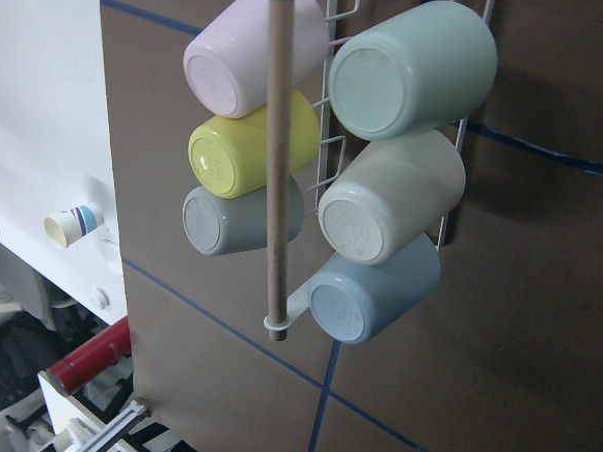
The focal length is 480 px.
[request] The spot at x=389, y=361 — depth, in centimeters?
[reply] 55.7 centimeters
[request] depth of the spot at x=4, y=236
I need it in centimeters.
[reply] 134.1 centimeters
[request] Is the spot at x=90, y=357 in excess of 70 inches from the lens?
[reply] nope
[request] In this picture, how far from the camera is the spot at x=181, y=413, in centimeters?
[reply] 93.0 centimeters
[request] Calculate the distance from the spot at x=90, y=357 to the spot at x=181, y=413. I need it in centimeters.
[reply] 20.2 centimeters
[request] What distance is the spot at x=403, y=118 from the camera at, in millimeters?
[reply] 253 millimeters
